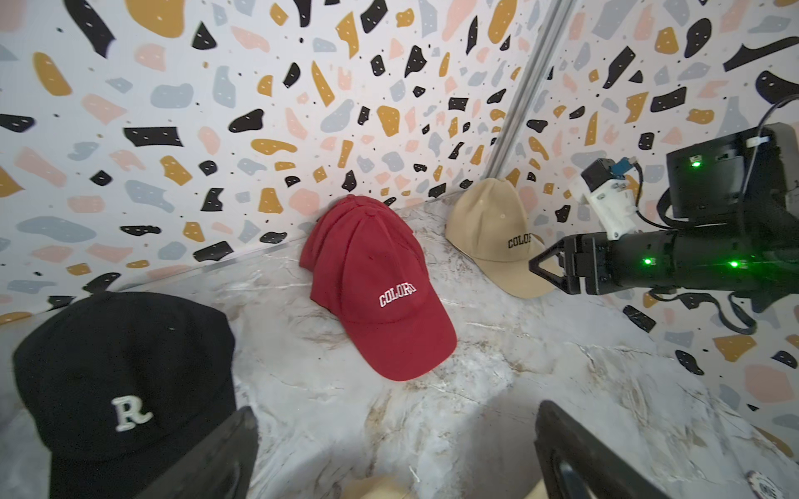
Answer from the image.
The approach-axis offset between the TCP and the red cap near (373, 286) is 27.7 cm.
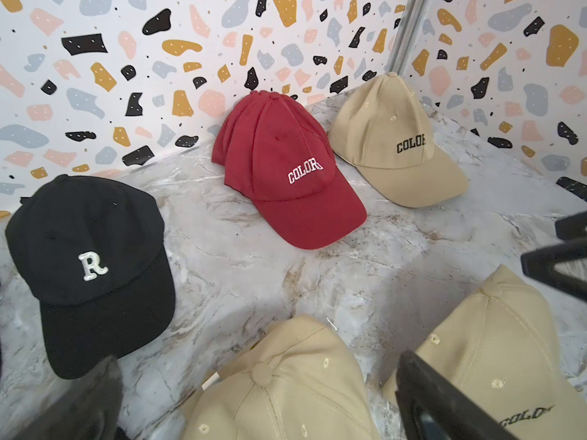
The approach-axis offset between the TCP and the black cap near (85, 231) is 22.4 cm.
